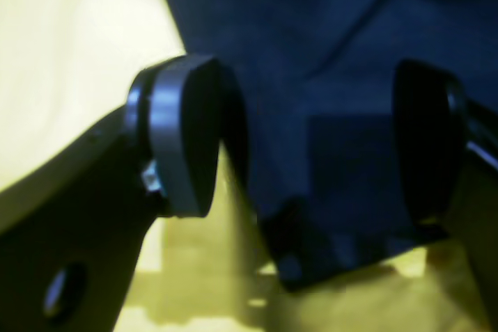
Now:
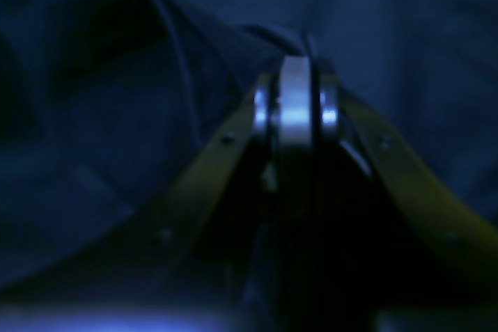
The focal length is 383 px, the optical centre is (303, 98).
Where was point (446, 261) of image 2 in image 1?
on the gripper
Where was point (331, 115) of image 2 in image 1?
moved
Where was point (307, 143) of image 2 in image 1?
moved
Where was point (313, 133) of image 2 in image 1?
moved
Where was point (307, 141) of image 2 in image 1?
moved
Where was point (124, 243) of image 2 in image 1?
on the gripper
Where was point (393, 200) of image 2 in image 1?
on the gripper
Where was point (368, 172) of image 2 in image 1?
on the gripper
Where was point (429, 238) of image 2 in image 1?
on the gripper
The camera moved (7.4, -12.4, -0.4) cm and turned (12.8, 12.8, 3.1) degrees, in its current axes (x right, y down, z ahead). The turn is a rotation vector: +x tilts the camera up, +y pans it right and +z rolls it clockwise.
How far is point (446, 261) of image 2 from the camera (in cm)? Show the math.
Match in image 1: it moves with the camera, so can't triangulate
Depth by eye ≈ 5.2 cm
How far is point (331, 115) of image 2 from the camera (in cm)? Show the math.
Match in image 1: it moved, so can't triangulate
Depth by eye ≈ 9.2 cm
